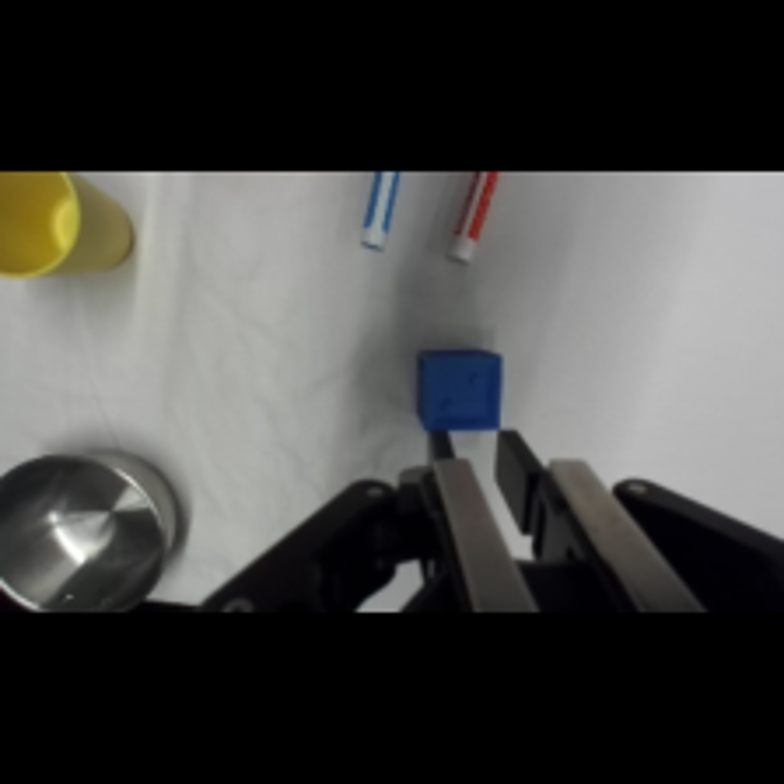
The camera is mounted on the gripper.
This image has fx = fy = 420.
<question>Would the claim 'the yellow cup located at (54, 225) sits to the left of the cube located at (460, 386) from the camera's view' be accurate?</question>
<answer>yes</answer>
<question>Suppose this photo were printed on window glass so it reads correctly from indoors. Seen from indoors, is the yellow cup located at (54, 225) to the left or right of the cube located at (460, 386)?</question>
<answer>left</answer>
